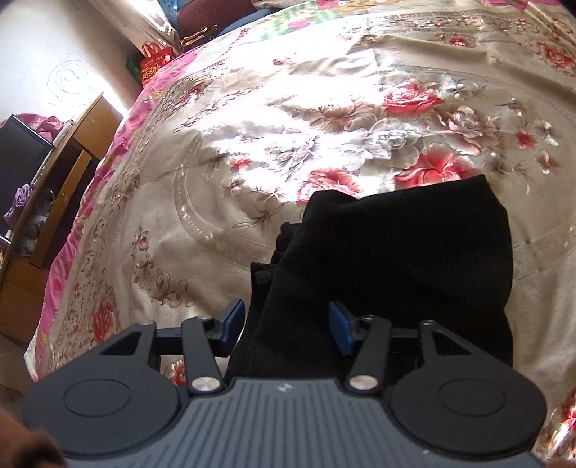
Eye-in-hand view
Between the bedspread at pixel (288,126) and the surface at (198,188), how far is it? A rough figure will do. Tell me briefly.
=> Roughly 17 cm in a straight line.
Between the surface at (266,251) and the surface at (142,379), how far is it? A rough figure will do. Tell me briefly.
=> Roughly 25 cm in a straight line.
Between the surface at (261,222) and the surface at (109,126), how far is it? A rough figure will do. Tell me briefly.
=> Roughly 142 cm in a straight line.
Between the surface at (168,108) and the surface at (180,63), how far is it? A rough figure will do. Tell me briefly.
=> Roughly 51 cm in a straight line.
